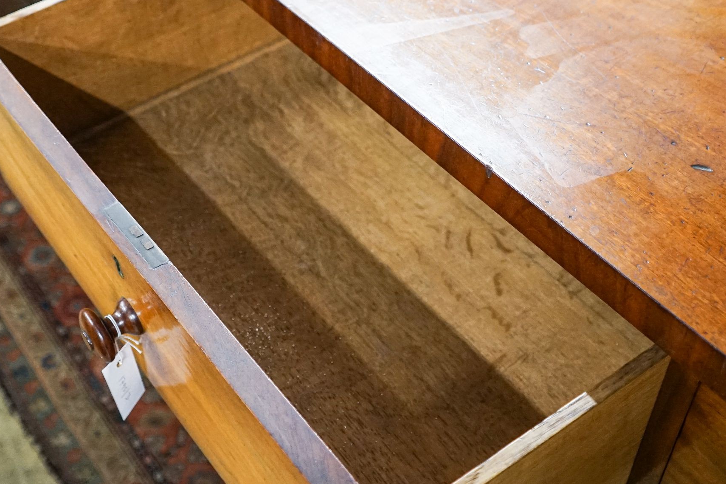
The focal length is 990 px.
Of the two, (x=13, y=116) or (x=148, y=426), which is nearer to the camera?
(x=13, y=116)

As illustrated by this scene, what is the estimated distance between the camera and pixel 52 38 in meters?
0.81

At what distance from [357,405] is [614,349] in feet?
0.63

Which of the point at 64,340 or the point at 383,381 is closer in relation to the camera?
the point at 383,381

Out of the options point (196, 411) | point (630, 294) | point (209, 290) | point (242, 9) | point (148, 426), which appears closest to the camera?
point (630, 294)

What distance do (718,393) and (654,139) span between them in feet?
0.49

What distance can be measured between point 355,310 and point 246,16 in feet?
1.10

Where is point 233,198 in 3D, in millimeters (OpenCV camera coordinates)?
(-111, -37, 840)

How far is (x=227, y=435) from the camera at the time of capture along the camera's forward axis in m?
0.58

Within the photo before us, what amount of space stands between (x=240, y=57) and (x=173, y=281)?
1.46 feet

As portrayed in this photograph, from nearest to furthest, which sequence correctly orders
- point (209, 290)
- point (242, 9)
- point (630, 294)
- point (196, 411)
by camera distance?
point (630, 294), point (196, 411), point (209, 290), point (242, 9)

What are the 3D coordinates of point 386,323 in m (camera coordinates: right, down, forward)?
(0.02, 0.06, 0.75)

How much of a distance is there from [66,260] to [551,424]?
44 centimetres

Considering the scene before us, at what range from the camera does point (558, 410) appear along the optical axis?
1.83 feet

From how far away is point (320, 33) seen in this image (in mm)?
635

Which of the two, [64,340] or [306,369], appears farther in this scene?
[64,340]

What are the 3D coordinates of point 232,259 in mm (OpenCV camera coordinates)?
(-106, 14, 796)

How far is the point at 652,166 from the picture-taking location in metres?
0.55

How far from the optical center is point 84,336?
2.21 ft

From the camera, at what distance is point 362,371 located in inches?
28.5

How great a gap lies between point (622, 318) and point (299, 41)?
0.31 m

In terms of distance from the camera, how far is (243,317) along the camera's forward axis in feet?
2.48

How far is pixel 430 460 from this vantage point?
68cm
